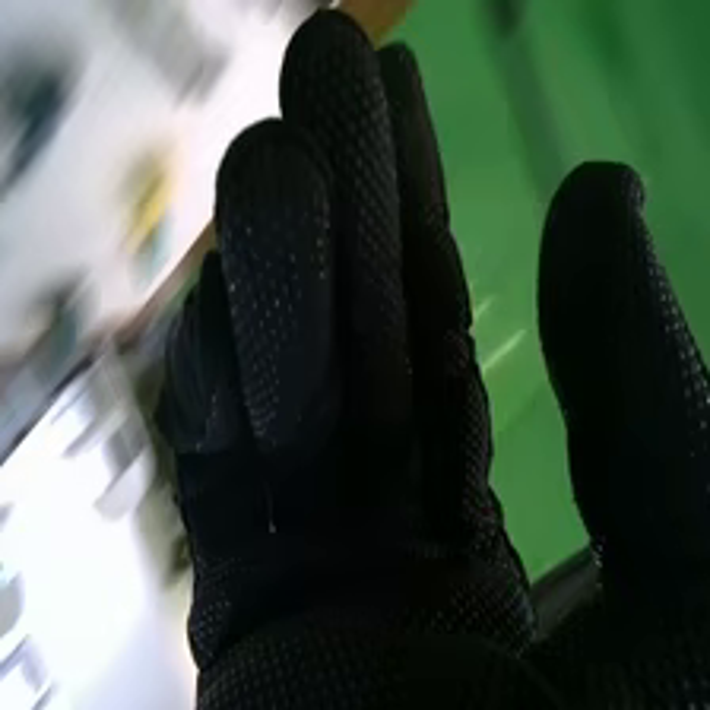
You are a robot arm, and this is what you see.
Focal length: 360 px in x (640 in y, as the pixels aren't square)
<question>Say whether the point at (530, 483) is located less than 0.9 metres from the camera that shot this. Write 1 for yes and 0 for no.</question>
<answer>0</answer>
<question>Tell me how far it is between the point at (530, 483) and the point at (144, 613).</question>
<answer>Estimated: 2.68 metres.</answer>
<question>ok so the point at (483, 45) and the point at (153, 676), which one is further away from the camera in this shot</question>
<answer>The point at (153, 676) is more distant.</answer>
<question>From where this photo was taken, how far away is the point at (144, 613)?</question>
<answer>2.61 metres.</answer>
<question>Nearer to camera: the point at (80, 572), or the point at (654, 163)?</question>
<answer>The point at (654, 163) is closest.</answer>
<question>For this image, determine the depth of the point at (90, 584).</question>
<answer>2.61 metres.</answer>
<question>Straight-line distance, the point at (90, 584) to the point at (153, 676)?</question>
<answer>That's roughly 0.60 metres.</answer>
